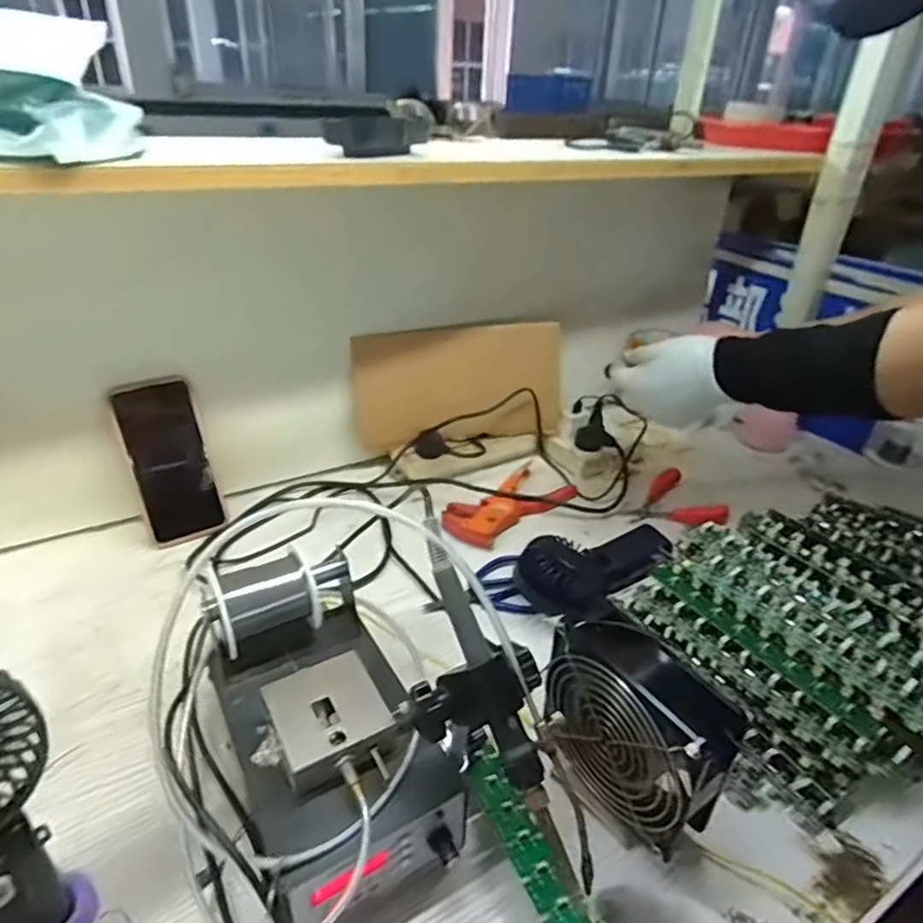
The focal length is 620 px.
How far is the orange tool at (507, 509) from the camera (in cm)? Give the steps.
Edges: (460, 542), (571, 485)
Actual size across the line of sight ≈ 14.5 cm
Apparent size = √((571 − 460)² + (542 − 485)²) = 125 px
Depth = focal length × actual size ÷ apparent size = 620 × 14.5 ÷ 125 = 71.9 cm
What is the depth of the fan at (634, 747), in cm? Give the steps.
Edges: (549, 659), (714, 808)
Actual size across the line of sight ≈ 14.4 cm
Apparent size = √((714 − 549)² + (808 − 659)²) = 222 px
Depth = focal length × actual size ÷ apparent size = 620 × 14.4 ÷ 222 = 40.2 cm
